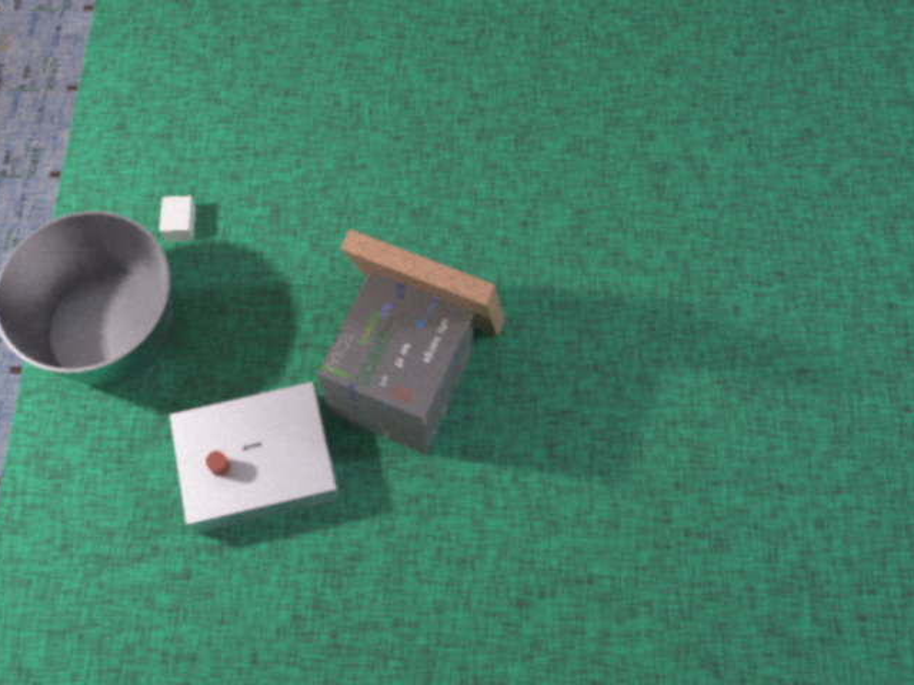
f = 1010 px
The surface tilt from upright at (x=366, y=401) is 1 degree.
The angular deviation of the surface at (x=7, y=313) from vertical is 11 degrees.
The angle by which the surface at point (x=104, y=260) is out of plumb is 14 degrees.
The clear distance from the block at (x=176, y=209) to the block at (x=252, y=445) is 0.17 metres.
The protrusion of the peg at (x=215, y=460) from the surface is 0.02 metres.
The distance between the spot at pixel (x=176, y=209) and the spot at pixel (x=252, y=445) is 0.24 metres.
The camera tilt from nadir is 23 degrees.
